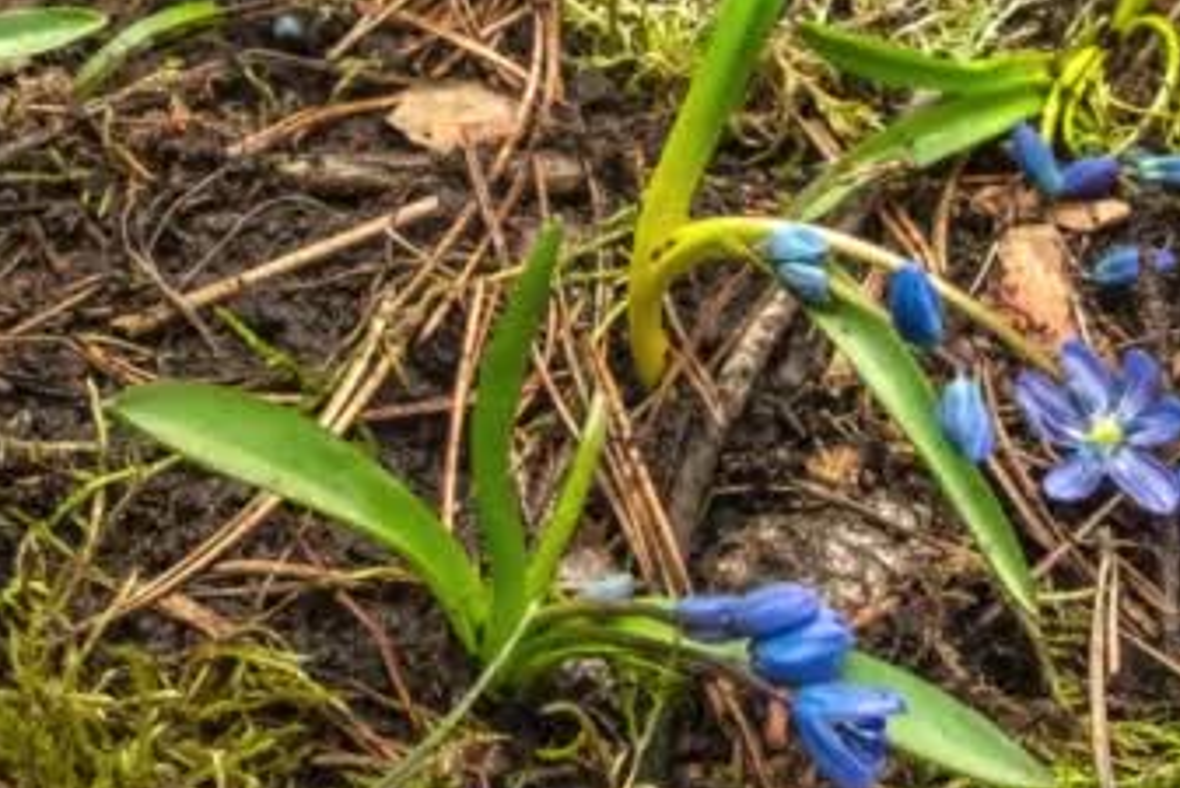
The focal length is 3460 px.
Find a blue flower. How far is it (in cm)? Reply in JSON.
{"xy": [1108, 425], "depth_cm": 53.9}
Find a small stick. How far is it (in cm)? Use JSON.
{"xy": [278, 267], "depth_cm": 56.5}
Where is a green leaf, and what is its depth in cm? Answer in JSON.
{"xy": [502, 432], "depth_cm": 48.8}
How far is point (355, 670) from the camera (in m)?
0.516
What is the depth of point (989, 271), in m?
0.574
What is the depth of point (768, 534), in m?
0.536
